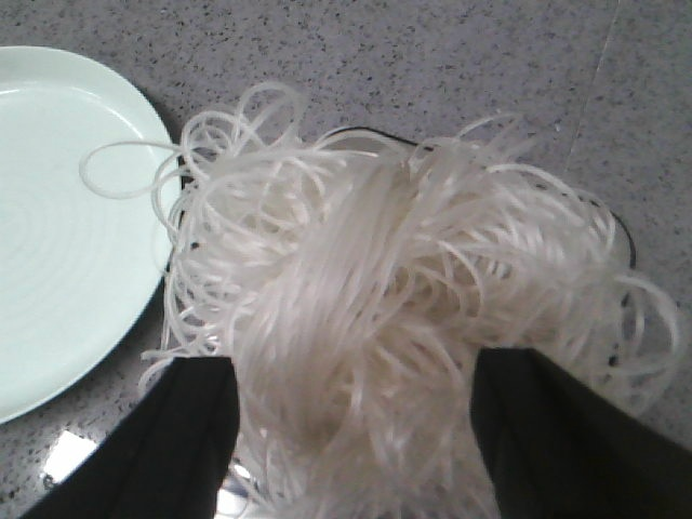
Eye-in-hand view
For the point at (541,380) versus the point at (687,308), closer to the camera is the point at (541,380).
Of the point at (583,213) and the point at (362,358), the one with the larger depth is the point at (583,213).
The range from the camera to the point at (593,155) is 27 centimeters.
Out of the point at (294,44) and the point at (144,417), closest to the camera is the point at (144,417).
